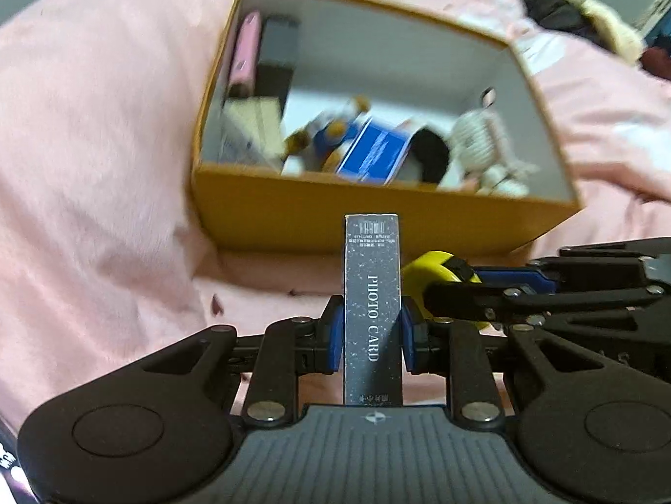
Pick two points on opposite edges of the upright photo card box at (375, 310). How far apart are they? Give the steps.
Physical span ≈ 2.1 cm
Opposite edges: (344, 310), (400, 310)
Span in the image = 400 - 344 = 56 px
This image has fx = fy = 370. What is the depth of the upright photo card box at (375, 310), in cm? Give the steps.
Distance = focal length * physical span / span in the image = 370 * 2.1 / 56 = 13.9 cm
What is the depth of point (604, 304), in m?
0.122
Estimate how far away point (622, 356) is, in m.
0.095
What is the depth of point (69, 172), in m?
0.120
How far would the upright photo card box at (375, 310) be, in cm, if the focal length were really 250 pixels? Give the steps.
Distance = focal length * physical span / span in the image = 250 * 2.1 / 56 = 9.4 cm
